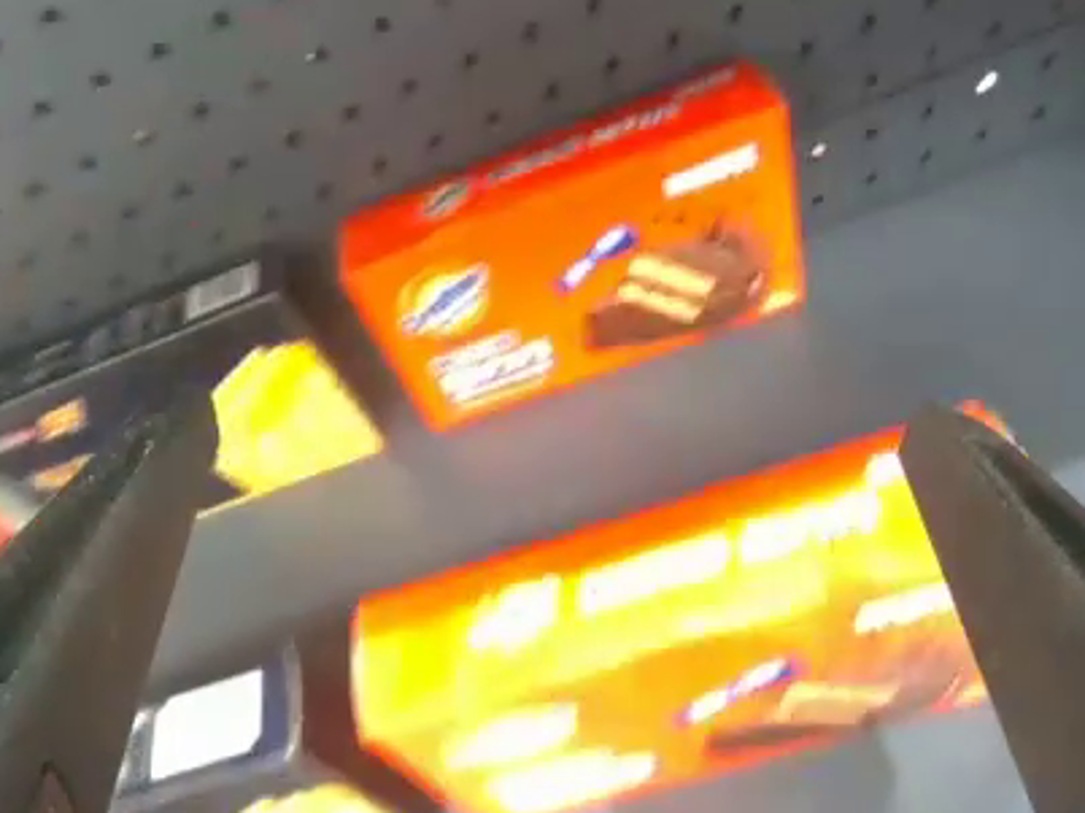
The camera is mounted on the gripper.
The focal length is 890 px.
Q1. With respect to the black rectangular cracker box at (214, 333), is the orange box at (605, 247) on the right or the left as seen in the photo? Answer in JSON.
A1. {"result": "right"}

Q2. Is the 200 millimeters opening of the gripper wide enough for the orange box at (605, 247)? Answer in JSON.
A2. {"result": true}

